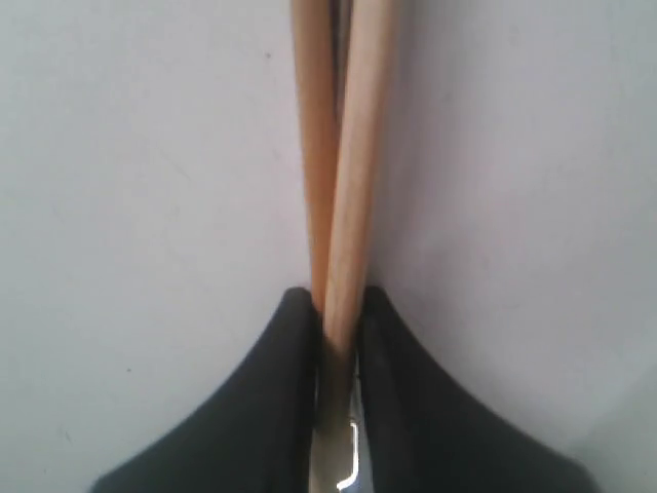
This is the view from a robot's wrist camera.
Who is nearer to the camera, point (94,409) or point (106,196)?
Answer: Point (106,196)
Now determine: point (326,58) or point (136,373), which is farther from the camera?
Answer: Point (136,373)
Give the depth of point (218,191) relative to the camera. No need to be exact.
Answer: 11cm
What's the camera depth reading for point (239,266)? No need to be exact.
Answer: 12cm
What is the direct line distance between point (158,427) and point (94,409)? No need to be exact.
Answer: 2cm
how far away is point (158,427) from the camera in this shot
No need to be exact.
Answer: 14cm
